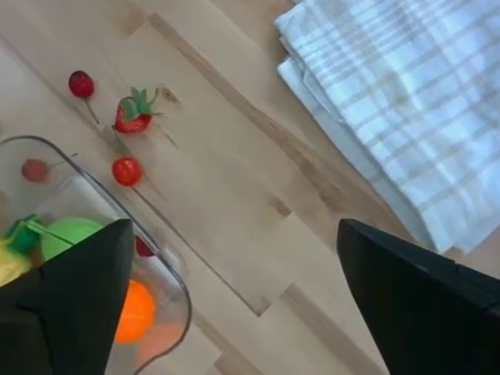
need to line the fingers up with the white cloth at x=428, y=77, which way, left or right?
Right
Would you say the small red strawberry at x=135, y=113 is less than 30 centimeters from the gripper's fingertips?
Yes
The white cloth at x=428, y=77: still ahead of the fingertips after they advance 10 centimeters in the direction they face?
Yes
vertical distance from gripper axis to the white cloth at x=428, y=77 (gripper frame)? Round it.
Up by 2 centimeters
